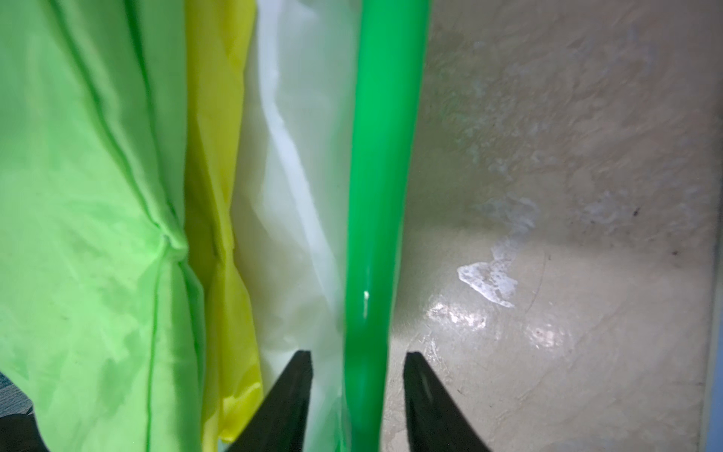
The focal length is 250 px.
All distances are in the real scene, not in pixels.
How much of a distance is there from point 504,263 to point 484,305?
27mm

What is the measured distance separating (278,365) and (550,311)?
182 millimetres

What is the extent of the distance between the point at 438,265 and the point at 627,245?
0.290 ft

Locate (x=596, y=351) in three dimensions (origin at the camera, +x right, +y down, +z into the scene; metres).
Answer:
(0.125, 0.062, 0.133)

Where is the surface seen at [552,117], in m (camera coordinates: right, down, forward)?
(0.096, -0.049, 0.124)

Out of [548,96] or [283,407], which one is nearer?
[283,407]

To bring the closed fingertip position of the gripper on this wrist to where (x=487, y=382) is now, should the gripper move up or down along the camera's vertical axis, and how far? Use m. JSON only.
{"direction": "down", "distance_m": 0.043}

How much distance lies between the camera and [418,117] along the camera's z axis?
0.150 meters

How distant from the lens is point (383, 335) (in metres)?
0.090

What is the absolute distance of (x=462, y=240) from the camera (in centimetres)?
15.2

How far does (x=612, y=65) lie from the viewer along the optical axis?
11.2cm

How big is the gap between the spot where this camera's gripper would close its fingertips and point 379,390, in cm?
1.0

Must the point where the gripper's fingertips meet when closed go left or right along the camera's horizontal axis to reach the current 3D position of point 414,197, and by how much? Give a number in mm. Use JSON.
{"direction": "right", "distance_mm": 35}

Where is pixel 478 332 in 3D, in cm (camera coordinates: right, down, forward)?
(7.5, 6.2, 15.7)

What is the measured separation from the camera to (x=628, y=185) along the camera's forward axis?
117 millimetres

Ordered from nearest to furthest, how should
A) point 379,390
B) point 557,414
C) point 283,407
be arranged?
point 283,407
point 379,390
point 557,414

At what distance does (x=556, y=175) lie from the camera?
0.128 metres

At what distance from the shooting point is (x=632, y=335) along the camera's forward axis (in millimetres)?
125

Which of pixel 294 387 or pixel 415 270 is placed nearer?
pixel 294 387

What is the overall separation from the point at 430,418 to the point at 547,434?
14.0 centimetres

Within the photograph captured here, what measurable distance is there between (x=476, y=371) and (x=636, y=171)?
130 mm

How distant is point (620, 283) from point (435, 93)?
0.129 metres

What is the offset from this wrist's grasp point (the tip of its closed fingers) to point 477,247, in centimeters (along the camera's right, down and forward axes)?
(7.0, -3.8, 5.4)

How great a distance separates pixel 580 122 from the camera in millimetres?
120

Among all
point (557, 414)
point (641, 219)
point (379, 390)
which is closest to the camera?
point (379, 390)

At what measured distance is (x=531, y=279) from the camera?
14.0 centimetres

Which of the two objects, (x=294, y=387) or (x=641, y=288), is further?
(x=641, y=288)
